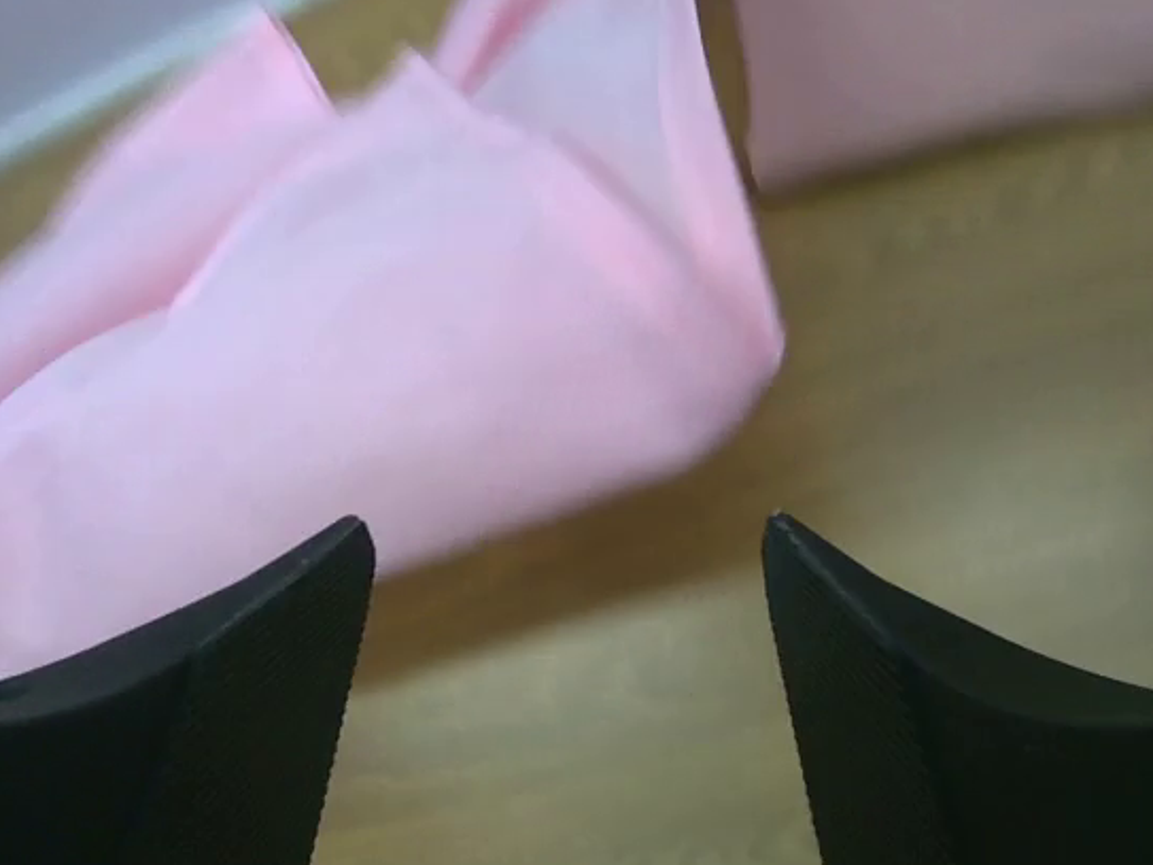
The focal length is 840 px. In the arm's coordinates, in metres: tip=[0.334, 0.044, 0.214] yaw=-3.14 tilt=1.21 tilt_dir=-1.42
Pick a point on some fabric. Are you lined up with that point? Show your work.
Fabric: at (899, 28)
Going straight down, the gripper lands at: (777, 621)
Error right in the picture ≈ 0.076 m
Error up in the picture ≈ 0.238 m
Picture right, in the arm's axes = (cos(yaw), sin(yaw)) = (cos(-3.14), sin(-3.14)) = (-1.000, -0.002)
Picture up, in the arm's axes = (-sin(yaw), cos(yaw)) = (0.002, -1.000)
Move = error right · picture right + error up · picture up = 0.076 · (-1.000, -0.002) + 0.238 · (0.002, -1.000) = (-0.076, -0.238) m
Target = tip + move = (0.334, 0.044) + (-0.076, -0.238) = (0.258, -0.194) m
Distance to move = √((-0.076)² + (-0.238)²) = 0.250 m
Lined up (within 0.02 m)? 0.250 ≥ 0.02, so no
